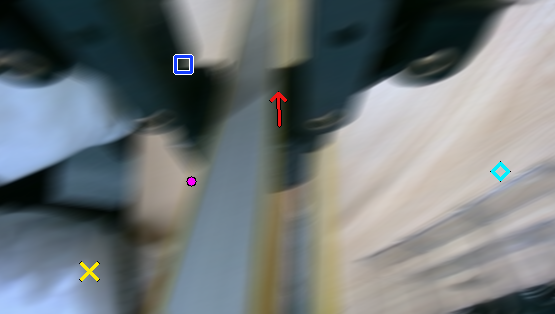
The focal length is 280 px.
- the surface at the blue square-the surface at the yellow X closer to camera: surface at the blue square
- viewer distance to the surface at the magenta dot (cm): 27.6
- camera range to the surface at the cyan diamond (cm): 25.0
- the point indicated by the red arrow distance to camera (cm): 8.5
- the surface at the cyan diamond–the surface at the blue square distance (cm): 28.3
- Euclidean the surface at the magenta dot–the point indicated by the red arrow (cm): 21.3
